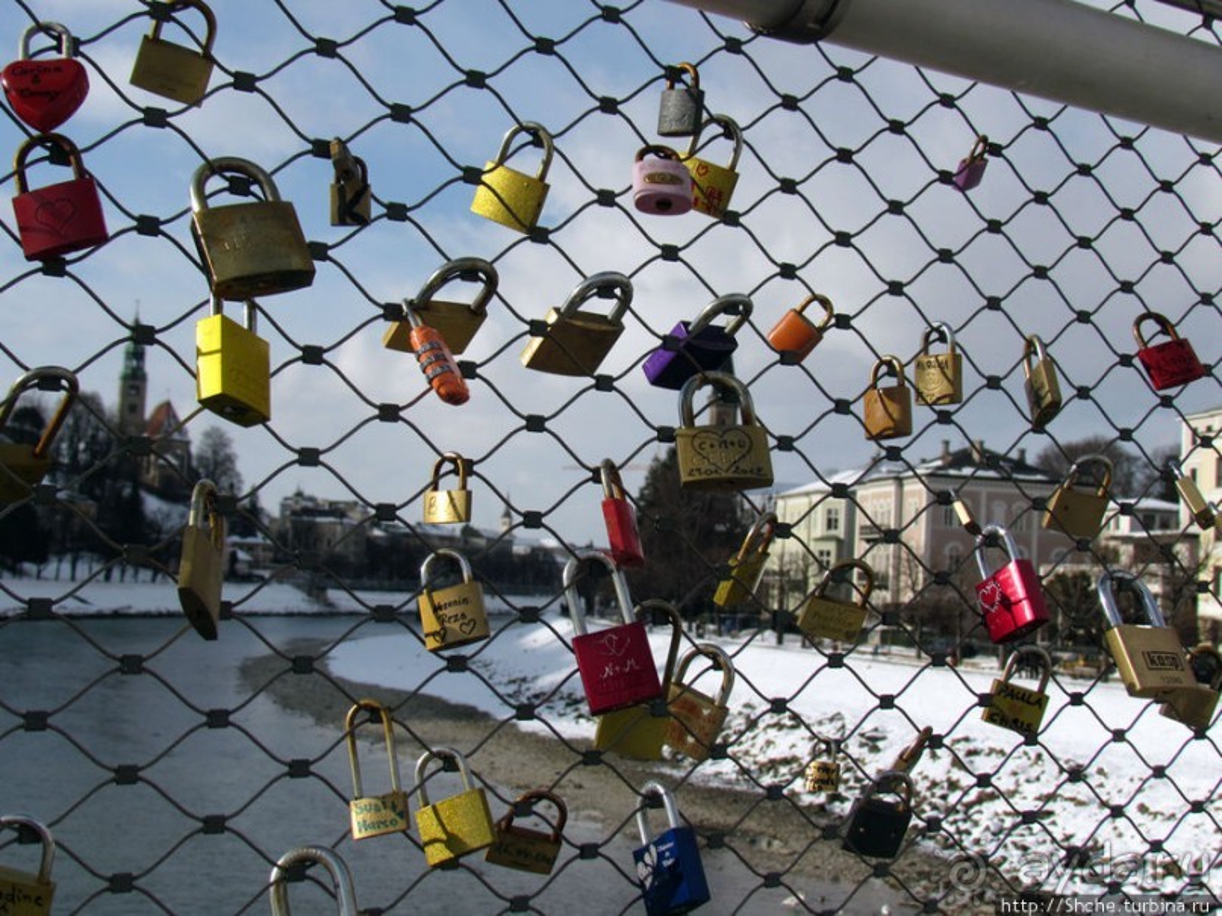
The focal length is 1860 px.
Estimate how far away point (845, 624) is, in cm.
99.1
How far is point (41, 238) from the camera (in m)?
0.772
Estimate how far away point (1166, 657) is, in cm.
100.8
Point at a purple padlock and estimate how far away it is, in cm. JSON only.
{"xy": [697, 344], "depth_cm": 92.4}
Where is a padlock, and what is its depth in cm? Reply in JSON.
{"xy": [611, 647], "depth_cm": 85.0}
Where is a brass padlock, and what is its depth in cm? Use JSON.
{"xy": [203, 560], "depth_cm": 77.0}
